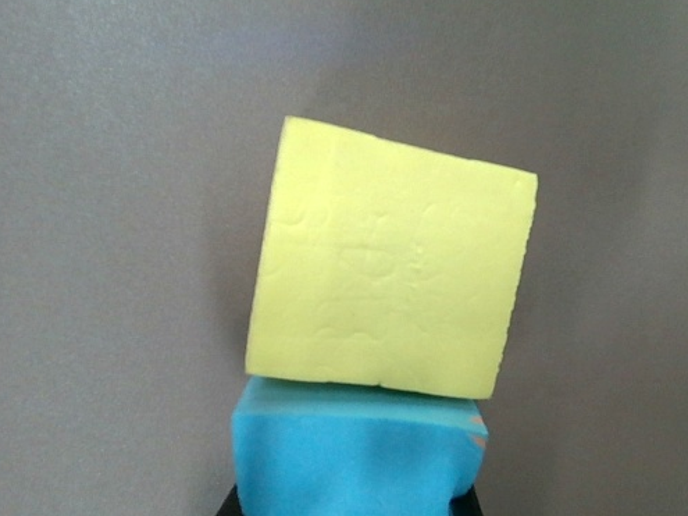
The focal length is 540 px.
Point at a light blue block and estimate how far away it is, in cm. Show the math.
Location: (352, 473)
Endpoints: (241, 502), (448, 502)
Span in pixels = 448 − 241 = 207 px
True span ≈ 4.9 cm
Depth = focal length × true span ÷ span in pixels = 540 × 4.9 ÷ 207 = 12.8 cm
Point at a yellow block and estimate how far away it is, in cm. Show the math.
Location: (392, 251)
Endpoints: (263, 243), (515, 293)
Span in pixels = √((515 − 263)² + (293 − 243)²) = 257 px
True span ≈ 6.2 cm
Depth = focal length × true span ÷ span in pixels = 540 × 6.2 ÷ 257 = 13.0 cm
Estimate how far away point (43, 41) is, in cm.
15.2
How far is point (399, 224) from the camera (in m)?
0.124
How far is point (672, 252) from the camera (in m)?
0.206
